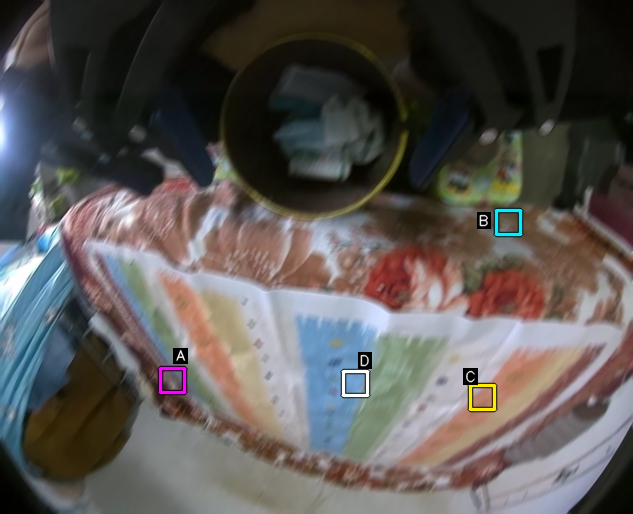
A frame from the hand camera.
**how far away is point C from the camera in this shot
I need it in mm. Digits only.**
315

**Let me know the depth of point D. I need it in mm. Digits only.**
390

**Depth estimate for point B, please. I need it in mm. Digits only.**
356

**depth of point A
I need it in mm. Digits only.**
875

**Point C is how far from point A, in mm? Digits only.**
1167

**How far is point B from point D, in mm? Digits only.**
422

